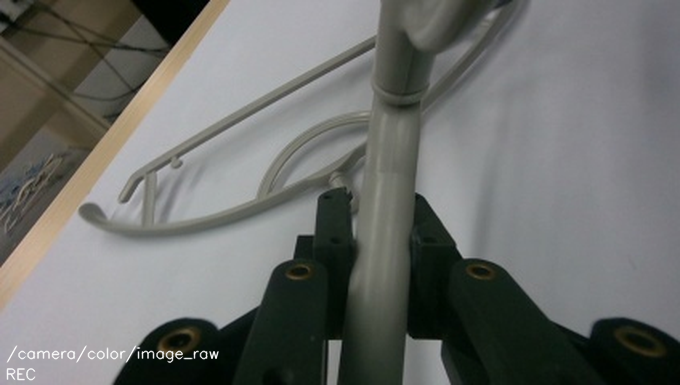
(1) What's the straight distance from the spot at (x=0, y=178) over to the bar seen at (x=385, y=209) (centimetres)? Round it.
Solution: 253
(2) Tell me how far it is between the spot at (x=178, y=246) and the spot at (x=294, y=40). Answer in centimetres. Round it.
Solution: 24
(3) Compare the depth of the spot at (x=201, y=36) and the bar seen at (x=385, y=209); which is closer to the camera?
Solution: bar seen at (x=385, y=209)
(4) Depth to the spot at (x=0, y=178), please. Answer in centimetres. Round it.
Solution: 184
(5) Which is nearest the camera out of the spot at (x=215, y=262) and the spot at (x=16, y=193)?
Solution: spot at (x=215, y=262)
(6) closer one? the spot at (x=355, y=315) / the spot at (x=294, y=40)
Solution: spot at (x=355, y=315)
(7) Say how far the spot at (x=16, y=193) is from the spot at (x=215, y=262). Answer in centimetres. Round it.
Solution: 212
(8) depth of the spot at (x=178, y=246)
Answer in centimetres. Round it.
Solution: 27
